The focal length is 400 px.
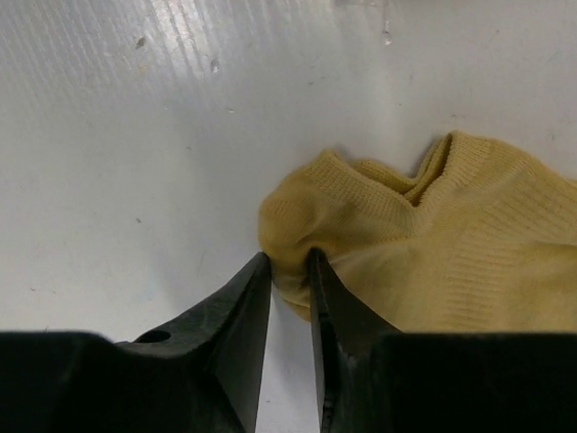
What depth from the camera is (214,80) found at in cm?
13.0

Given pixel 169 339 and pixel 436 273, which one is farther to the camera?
pixel 436 273

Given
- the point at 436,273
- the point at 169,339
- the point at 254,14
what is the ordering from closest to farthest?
the point at 169,339 < the point at 254,14 < the point at 436,273

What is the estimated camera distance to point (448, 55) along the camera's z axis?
12.3cm

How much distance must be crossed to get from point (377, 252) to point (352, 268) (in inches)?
0.42

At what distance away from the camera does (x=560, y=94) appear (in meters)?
0.125

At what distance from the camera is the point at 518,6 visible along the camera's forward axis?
11.6 cm

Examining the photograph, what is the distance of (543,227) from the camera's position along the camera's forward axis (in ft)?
0.416

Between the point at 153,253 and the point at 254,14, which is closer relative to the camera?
the point at 254,14

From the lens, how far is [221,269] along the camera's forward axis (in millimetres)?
156

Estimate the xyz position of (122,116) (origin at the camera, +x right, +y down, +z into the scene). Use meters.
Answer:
(-0.056, -0.034, 0.136)

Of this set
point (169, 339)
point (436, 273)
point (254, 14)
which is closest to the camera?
point (169, 339)

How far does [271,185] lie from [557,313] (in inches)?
4.55

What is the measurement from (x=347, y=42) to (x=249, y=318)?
8.7 centimetres

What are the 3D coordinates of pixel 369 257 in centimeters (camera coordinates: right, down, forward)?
(2.9, 1.4, 14.2)

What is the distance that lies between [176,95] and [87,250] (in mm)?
71

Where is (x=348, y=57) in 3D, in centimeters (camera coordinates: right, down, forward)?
(1.9, -5.0, 12.5)

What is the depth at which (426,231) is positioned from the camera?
13.6cm

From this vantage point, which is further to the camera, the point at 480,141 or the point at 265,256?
the point at 265,256

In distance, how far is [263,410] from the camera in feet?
0.603

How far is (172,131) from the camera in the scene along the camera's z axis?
5.41 inches

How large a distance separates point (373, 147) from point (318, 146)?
0.019 meters

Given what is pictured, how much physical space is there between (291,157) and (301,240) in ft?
0.095
